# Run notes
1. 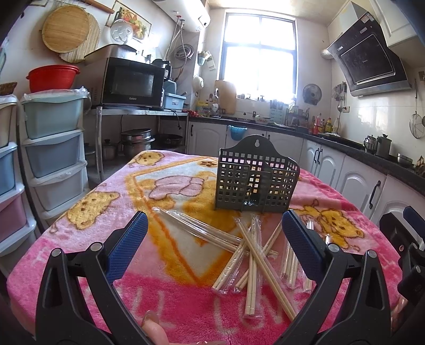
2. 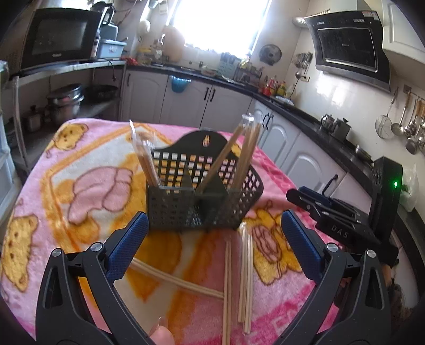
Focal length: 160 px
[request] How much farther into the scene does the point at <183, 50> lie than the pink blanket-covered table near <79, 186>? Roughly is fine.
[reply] 133 centimeters
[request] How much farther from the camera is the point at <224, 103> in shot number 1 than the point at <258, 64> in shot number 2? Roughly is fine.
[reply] 37 centimeters
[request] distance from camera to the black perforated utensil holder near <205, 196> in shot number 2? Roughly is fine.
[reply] 23 centimeters
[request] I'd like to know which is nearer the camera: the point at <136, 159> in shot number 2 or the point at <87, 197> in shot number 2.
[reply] the point at <87, 197> in shot number 2
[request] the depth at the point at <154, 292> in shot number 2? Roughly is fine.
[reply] 17 centimeters
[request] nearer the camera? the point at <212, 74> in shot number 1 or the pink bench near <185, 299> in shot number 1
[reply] the pink bench near <185, 299> in shot number 1
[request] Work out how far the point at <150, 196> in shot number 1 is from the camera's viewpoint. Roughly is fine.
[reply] 37 centimeters
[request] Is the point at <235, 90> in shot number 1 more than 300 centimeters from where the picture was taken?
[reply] no
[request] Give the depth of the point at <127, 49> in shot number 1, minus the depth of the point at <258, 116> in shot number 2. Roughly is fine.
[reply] -70 centimeters
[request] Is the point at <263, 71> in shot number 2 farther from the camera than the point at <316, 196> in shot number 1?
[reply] yes
